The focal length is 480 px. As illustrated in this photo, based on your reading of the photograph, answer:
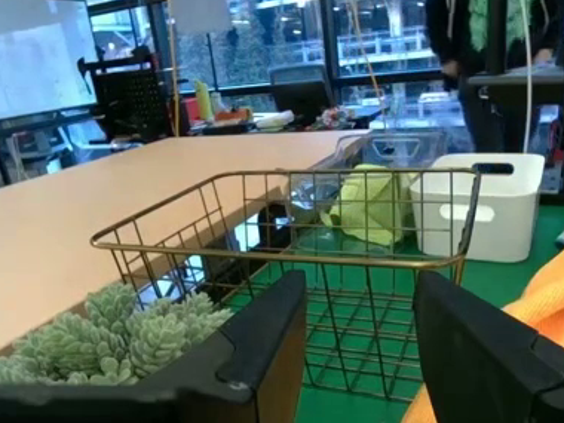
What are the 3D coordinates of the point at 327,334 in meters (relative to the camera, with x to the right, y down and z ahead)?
(0.042, 0.113, 0.438)

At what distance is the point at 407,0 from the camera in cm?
328.4

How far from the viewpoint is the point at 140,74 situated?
2.42 meters

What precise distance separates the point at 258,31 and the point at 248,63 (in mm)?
240

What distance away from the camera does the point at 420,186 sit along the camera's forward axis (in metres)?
0.52

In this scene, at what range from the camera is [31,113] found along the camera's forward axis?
3.21 metres

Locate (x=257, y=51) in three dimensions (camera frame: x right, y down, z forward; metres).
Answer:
(-0.181, -1.210, 3.641)

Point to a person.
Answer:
(475, 14)

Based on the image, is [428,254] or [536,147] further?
[536,147]

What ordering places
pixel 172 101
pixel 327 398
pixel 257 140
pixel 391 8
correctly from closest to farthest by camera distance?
pixel 327 398 < pixel 257 140 < pixel 172 101 < pixel 391 8

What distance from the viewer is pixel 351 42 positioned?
3.47 meters

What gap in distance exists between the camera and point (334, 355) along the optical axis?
398 mm

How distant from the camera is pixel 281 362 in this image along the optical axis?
73mm

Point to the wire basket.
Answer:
(316, 245)

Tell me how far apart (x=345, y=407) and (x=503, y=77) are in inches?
38.97

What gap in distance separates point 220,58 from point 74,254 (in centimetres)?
332.2

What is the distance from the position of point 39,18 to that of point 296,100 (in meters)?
1.95

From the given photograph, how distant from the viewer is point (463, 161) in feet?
2.23
